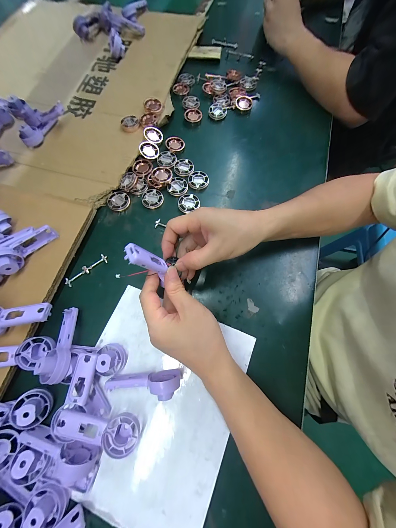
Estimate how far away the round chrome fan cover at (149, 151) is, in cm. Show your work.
Opposite edges: (138, 150), (159, 150)
True span ≈ 4.1 cm
Span in pixels = 159 - 138 = 21 px
Focal length ≈ 190 px
Distance from the camera = focal length * true span / span in pixels = 190 * 4.1 / 21 = 37.1 cm
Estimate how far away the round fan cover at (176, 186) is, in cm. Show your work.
Opposite edges: (166, 187), (188, 187)
True span ≈ 4.1 cm
Span in pixels = 188 - 166 = 22 px
Distance from the camera = focal length * true span / span in pixels = 190 * 4.1 / 22 = 35.4 cm
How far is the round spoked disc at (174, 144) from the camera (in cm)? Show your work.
Opposite edges: (165, 144), (185, 144)
True span ≈ 4.1 cm
Span in pixels = 185 - 165 = 20 px
Distance from the camera = focal length * true span / span in pixels = 190 * 4.1 / 20 = 38.9 cm
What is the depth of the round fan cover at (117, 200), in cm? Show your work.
Opposite edges: (106, 201), (130, 201)
True span ≈ 4.4 cm
Span in pixels = 130 - 106 = 24 px
Distance from the camera = focal length * true span / span in pixels = 190 * 4.4 / 24 = 34.8 cm
